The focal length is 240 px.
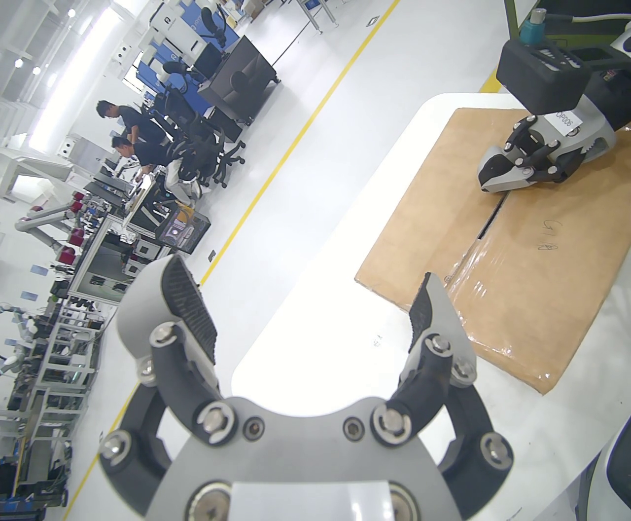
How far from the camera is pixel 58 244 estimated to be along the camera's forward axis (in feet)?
9.276

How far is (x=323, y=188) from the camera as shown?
1734mm

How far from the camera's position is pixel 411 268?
0.309 metres

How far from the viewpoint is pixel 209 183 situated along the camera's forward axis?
3378mm

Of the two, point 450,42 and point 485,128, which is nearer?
point 485,128

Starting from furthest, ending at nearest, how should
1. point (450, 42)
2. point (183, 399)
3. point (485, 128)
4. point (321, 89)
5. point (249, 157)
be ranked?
point (249, 157) > point (321, 89) > point (450, 42) > point (485, 128) > point (183, 399)

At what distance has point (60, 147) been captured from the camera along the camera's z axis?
4.376m

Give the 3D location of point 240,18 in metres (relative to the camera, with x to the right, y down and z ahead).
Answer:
(-1.440, -5.273, 4.735)

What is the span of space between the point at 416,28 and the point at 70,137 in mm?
6246

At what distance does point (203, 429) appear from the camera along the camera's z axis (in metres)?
0.056

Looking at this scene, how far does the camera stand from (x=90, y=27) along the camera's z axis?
13.493ft

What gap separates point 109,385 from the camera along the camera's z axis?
10.150ft

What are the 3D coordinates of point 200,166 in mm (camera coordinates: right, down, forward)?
(-1362, -1238, 2959)

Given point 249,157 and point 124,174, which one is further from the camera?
point 124,174

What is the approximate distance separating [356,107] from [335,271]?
181.4 cm

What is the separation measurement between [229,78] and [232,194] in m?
1.545

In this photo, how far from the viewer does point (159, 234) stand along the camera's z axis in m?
2.614

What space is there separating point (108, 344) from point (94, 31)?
611.9 centimetres

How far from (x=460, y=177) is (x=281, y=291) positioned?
1.389m

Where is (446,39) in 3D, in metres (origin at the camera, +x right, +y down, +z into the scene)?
(0.961, -1.543, 1.492)

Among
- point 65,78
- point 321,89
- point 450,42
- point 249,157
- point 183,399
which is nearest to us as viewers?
point 183,399

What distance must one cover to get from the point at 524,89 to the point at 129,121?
12.732 feet

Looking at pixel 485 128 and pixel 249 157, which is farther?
pixel 249 157
